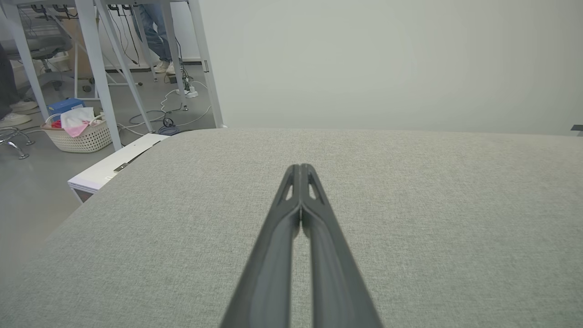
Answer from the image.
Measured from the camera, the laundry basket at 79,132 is 1060 millimetres away.
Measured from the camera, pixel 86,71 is 2003 millimetres away.
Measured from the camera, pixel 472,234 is 234 millimetres away.
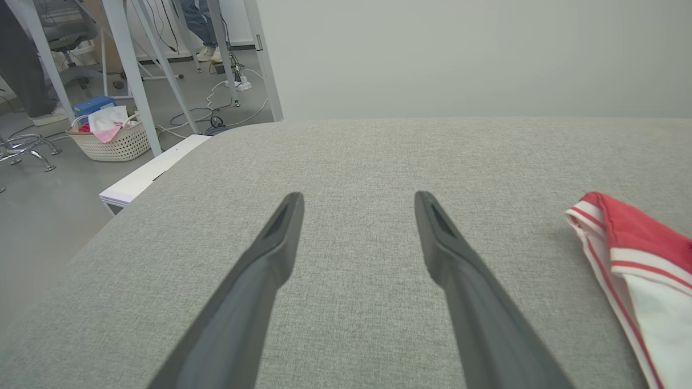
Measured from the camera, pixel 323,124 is 445 millimetres away.
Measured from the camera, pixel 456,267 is 74 millimetres away.
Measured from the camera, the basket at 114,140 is 1105 millimetres away.
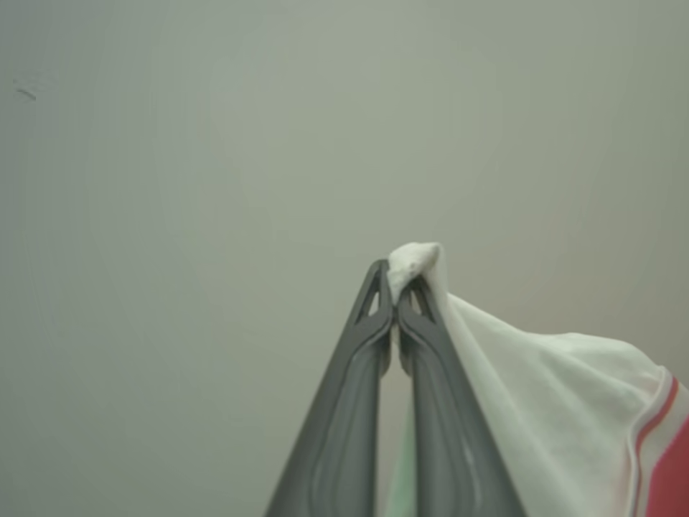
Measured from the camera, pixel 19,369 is 426 millimetres away.
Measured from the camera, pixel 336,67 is 442 millimetres away.
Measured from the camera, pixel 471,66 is 453 millimetres away.
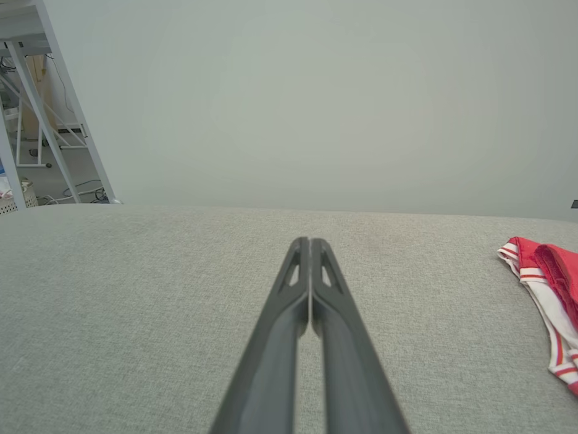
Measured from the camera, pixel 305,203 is 743 millimetres away.
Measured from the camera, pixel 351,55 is 564 millimetres away.
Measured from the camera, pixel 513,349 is 234 millimetres away.
